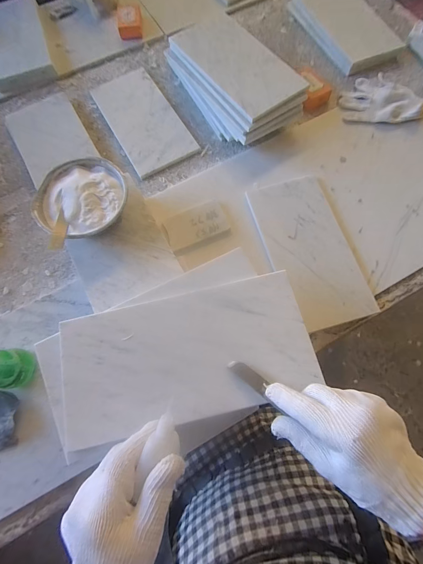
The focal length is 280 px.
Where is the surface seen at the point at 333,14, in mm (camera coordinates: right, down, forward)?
(326, -714, 735)

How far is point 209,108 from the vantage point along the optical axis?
0.61 m

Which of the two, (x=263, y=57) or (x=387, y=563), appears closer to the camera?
(x=387, y=563)

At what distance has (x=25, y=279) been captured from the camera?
53.6cm

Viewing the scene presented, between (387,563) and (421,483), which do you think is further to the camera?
(387,563)

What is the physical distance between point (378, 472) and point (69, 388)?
1.068 feet

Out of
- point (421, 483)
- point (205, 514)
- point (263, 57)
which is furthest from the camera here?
point (263, 57)

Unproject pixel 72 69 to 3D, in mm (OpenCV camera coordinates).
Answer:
(-348, -533, 692)

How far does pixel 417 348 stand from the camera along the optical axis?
4.190ft

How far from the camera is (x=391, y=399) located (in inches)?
47.00

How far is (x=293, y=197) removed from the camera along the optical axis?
56.1cm

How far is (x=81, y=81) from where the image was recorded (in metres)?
0.69

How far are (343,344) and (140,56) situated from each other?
1.30 meters

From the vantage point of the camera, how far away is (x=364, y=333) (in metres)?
1.27

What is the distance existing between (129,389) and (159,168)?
469mm

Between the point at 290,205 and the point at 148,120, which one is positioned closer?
the point at 290,205

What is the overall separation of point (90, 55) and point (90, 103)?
160 mm

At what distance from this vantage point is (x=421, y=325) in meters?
1.30

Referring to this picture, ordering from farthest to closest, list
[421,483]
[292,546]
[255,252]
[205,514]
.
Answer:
1. [255,252]
2. [205,514]
3. [292,546]
4. [421,483]

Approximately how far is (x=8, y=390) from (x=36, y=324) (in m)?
0.11

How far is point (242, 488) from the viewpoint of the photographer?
0.38 meters

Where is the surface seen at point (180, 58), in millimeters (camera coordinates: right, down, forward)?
(-67, -490, 604)

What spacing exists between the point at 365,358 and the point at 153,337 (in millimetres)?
1224
